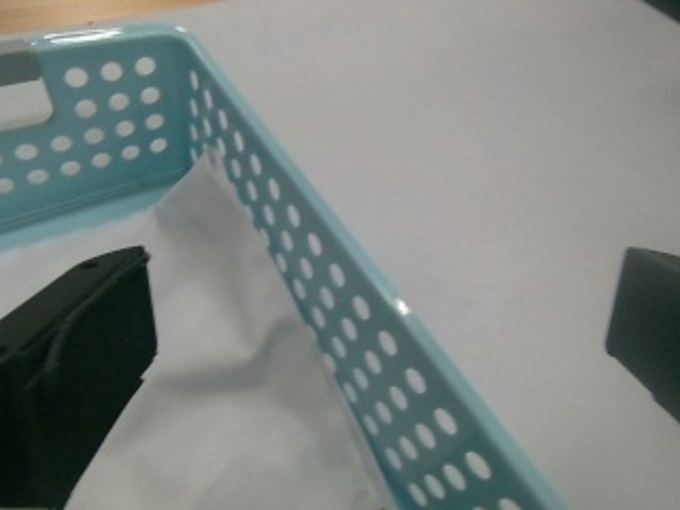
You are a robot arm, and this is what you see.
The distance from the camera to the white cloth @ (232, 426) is 19.1 cm.
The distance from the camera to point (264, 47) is 35.9 cm.
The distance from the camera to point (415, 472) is 17.2 cm.
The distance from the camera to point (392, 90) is 36.0 cm.
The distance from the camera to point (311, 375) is 20.6 cm.
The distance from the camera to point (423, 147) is 32.7 cm.
